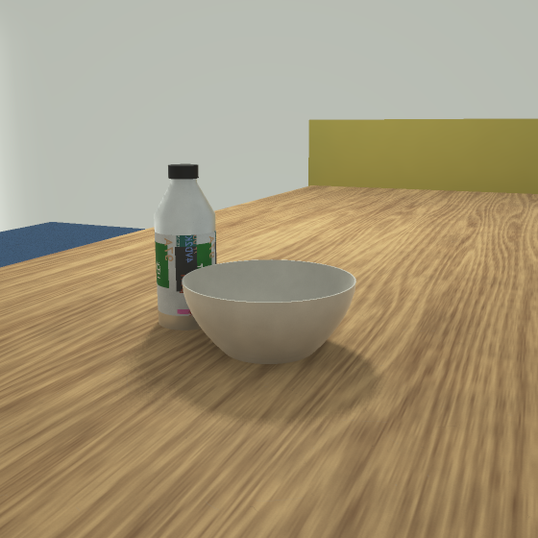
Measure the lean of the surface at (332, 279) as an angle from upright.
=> about 13 degrees
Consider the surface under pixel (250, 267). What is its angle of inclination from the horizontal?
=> about 81 degrees
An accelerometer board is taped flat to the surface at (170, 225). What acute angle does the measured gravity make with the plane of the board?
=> about 0 degrees
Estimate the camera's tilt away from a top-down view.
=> about 77 degrees
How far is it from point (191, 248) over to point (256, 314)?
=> about 14.3 cm
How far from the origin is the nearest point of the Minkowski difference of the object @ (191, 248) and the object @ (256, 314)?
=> about 0.6 cm
